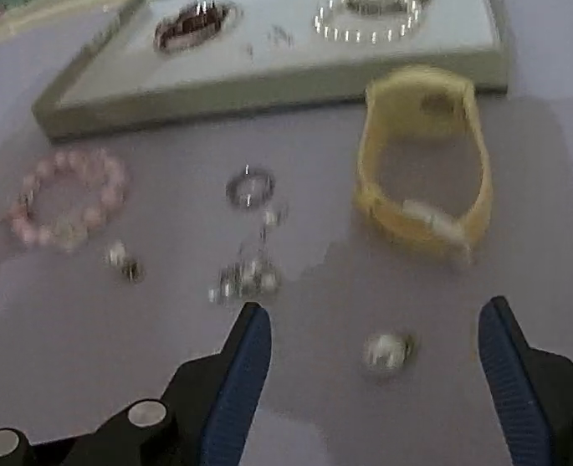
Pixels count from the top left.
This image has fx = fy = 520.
Find which of pixel 207,263 and pixel 549,272 lies farther from the camera. Tell me briefly.
Pixel 207,263, I'd say.
How far is the shallow grey tray at 276,94 from where the picture was taken? Answer in a sentence.
It's 26.0 cm away.
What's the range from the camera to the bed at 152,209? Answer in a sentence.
I don't see a bed.
Pixel 239,12 from pixel 213,326, distance? Tell me briefly.
Approximately 27.6 cm.
Do you see a yellow watch anywhere? True or false?
True
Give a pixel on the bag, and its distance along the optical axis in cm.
I can't tell, because I don't see any bag.
